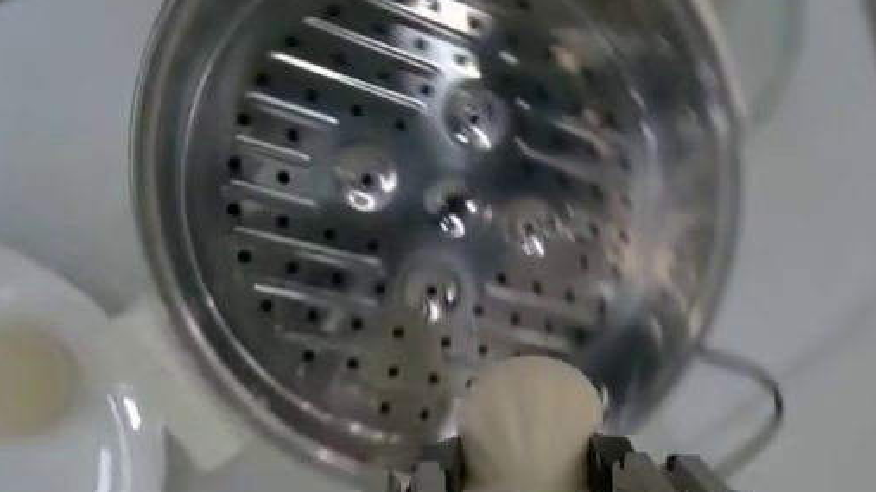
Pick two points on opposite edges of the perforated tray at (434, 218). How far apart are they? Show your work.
True span ≈ 28.6 cm
Edges: (142, 233), (735, 233)
Span in pixels = 735 − 142 = 593 px
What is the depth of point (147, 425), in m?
0.424
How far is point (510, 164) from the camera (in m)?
0.337
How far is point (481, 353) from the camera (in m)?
0.351
